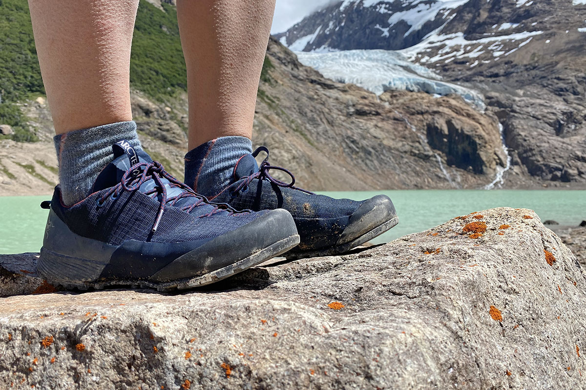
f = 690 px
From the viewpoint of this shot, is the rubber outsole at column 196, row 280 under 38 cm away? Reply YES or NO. NO
